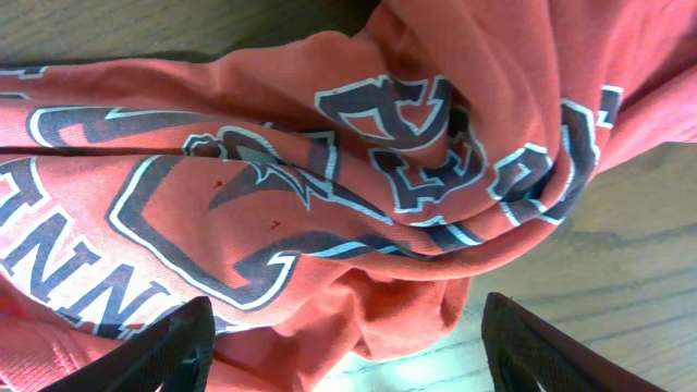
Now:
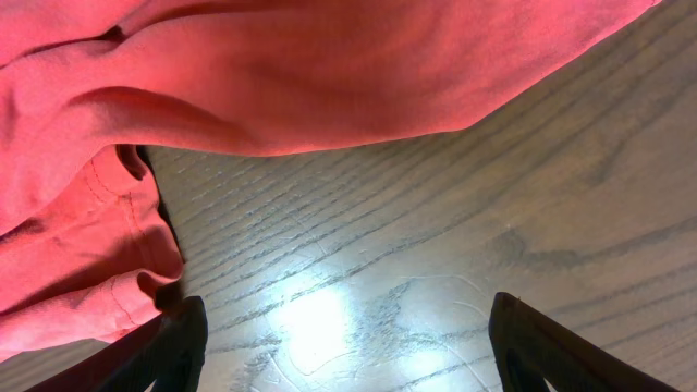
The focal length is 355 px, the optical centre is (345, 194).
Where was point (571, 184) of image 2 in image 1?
[627, 166]
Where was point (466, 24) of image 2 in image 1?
out of view
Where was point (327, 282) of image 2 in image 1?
hidden
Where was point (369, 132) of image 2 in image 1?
hidden
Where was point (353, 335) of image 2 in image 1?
hidden
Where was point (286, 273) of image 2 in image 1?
hidden
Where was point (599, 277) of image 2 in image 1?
[635, 262]
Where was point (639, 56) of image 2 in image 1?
out of view
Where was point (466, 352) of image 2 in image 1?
hidden
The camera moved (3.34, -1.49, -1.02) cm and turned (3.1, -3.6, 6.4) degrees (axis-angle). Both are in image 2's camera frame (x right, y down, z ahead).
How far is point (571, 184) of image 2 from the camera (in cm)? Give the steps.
In image 1: (627, 166)
Lens distortion: small
With the camera's turn undone = (627, 166) rotated by (-3.1, 3.6, -6.4) degrees = (659, 150)
Parallax in x = 659 - 571 = 88 px
Pixels from centre = 659 - 345 = 314 px
Depth = (focal length * move right - pixels from centre * move ahead) / parallax = (355 * 3.34 - 314 * (-1.02)) / 88 = (1185.7 - (-320.28)) / 88 = 1505.98 / 88 = 17.1 cm
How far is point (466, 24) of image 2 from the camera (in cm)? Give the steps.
In image 1: out of view, so can't triangulate
Estimated depth: about 15.2 cm
